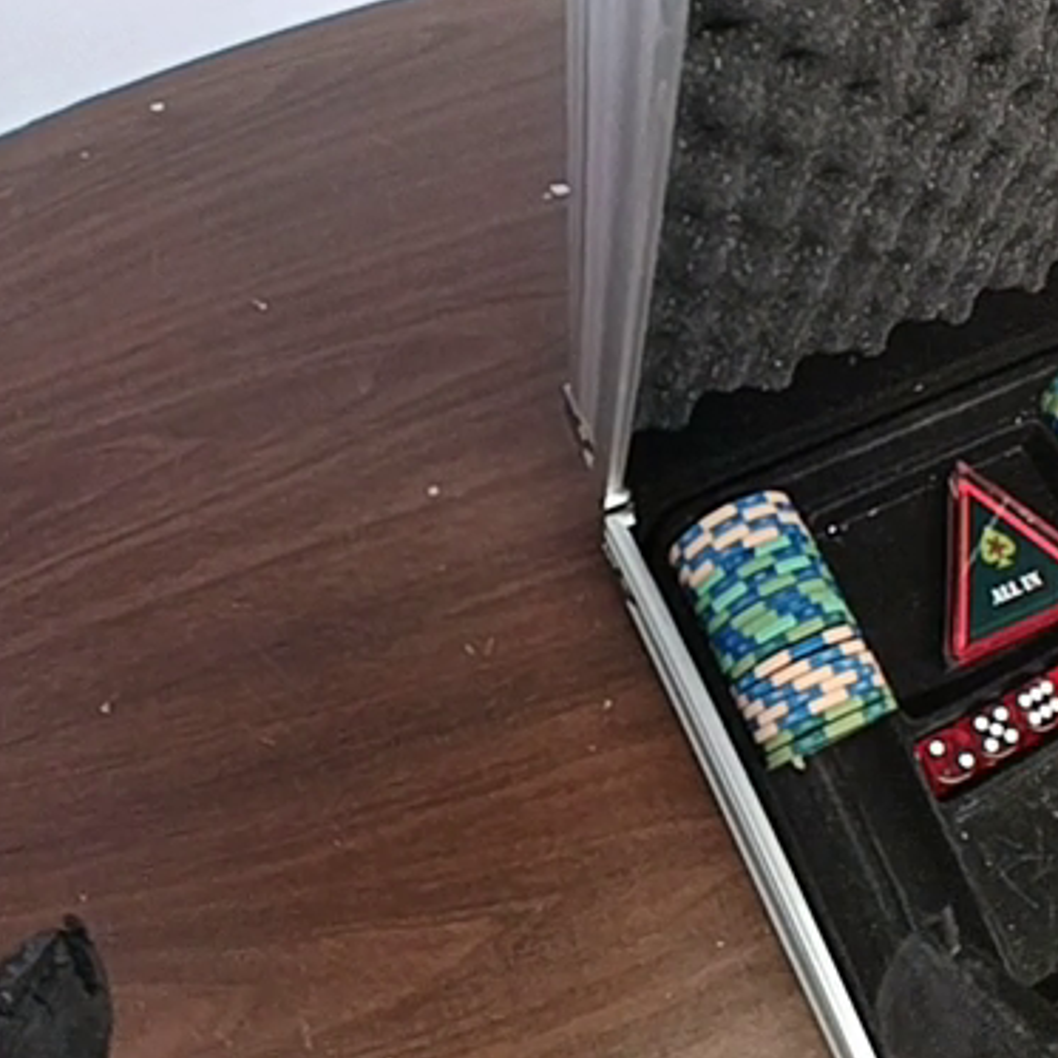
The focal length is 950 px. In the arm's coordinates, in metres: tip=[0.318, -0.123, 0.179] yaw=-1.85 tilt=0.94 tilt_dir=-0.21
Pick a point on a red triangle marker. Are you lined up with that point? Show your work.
Red triangle marker: pixel (1022, 577)
Going straight down, the gripper lands at: (561, 990)
Offset right in the image ≈ 0.149 m
Offset up in the image ≈ 0.109 m
Image right, in the arm's axes = (cos(yaw), sin(yaw)) = (cos(-1.85), sin(-1.85)) = (-0.276, -0.961)
Image up, in the arm's axes = (-sin(yaw), cos(yaw)) = (0.961, -0.276)
Move = offset right * image right + offset up * image up = 0.149 * (-0.276, -0.961) + 0.109 * (0.961, -0.276) = (0.064, -0.173) m
Target = tip + move = (0.318, -0.123) + (0.064, -0.173) = (0.382, -0.296) m
Length of the move = sqrt(0.064^2 + (-0.173)^2) = 0.184 m
Lined up (within 0.02 m)? 0.184 >= 0.02, so no
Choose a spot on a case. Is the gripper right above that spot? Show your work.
Case: pixel (923, 66)
Going straight down, the gripper lands at: (561, 990)
Offset right in the image ≈ 0.083 m
Offset up in the image ≈ 0.149 m
Image right, in the arm's axes = (cos(yaw), sin(yaw)) = (cos(-1.85), sin(-1.85)) = (-0.276, -0.961)
Image up, in the arm's axes = (-sin(yaw), cos(yaw)) = (0.961, -0.276)
Move = offset right * image right + offset up * image up = 0.083 * (-0.276, -0.961) + 0.149 * (0.961, -0.276) = (0.120, -0.121) m
Target = tip + move = (0.318, -0.123) + (0.120, -0.121) = (0.438, -0.244) m
Length of the move = sqrt(0.120^2 + (-0.121)^2) = 0.170 m
Lined up (within 0.02 m)? 0.170 >= 0.02, so no
